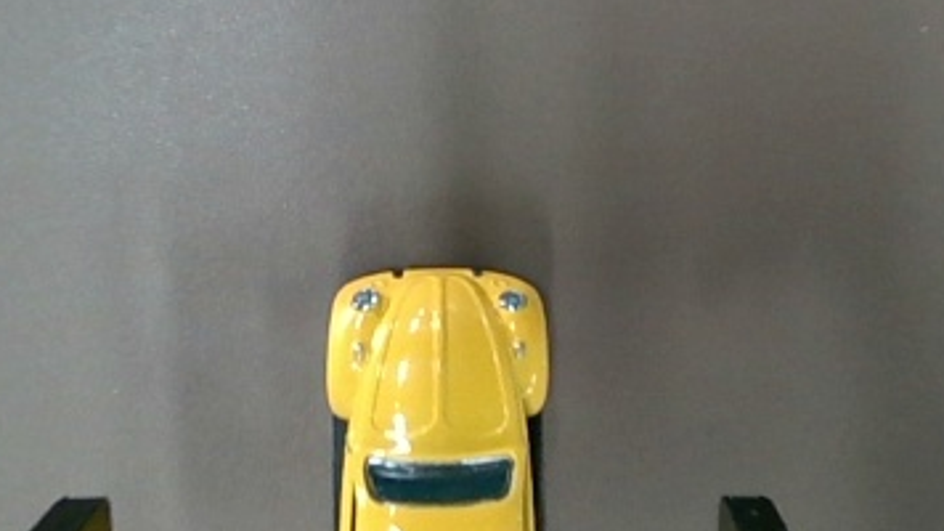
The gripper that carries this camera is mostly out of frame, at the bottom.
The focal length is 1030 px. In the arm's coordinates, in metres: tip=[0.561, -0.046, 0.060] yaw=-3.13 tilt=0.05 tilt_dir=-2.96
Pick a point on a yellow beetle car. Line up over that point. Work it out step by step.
Yellow beetle car: at (436, 349)
Going straight down, the gripper lands at: (420, 425)
Offset right in the picture ≈ 0.003 m
Offset up in the picture ≈ 0.014 m
Picture right, in the arm's axes = (cos(yaw), sin(yaw)) = (cos(-3.13), sin(-3.13)) = (-1.000, -0.012)
Picture up, in the arm's axes = (-sin(yaw), cos(yaw)) = (0.012, -1.000)
Move = offset right × picture right + offset up × picture up = 0.003 × (-1.000, -0.012) + 0.014 × (0.012, -1.000) = (-0.003, -0.014) m
Target = tip + move = (0.561, -0.046) + (-0.003, -0.014) = (0.558, -0.060) m
Distance to move = √((-0.003)² + (-0.014)²) = 0.014 m
Lined up already (within 0.02 m)? 0.014 < 0.02, so yes
